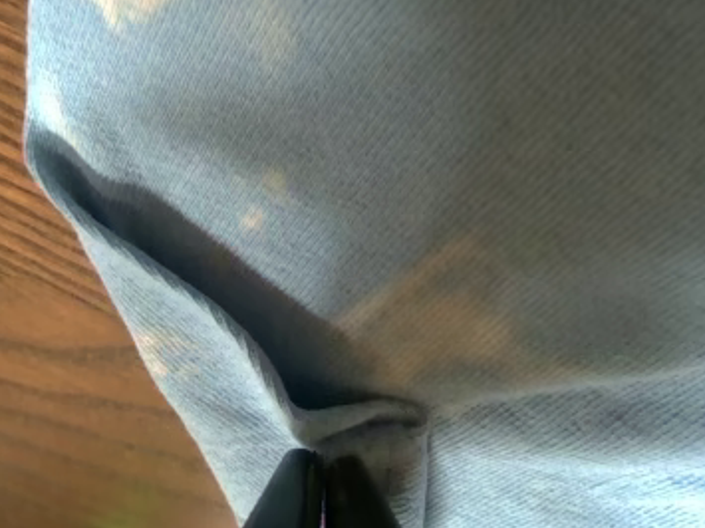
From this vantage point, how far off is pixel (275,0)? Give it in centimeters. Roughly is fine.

7

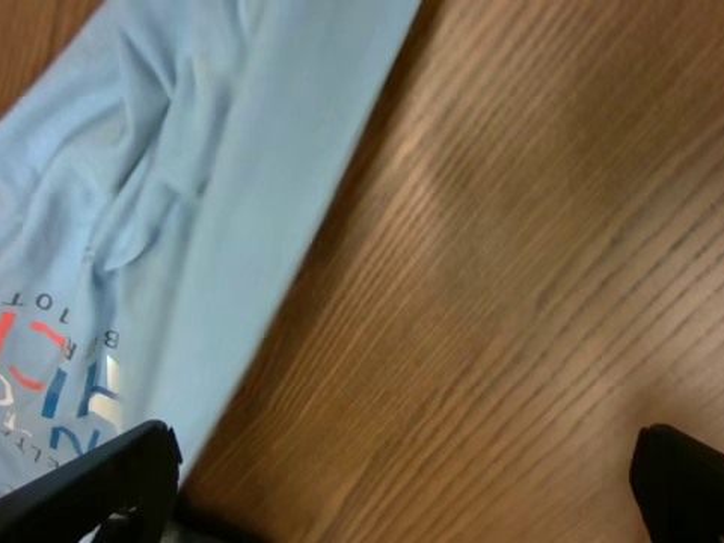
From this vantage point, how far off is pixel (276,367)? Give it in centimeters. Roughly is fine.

30

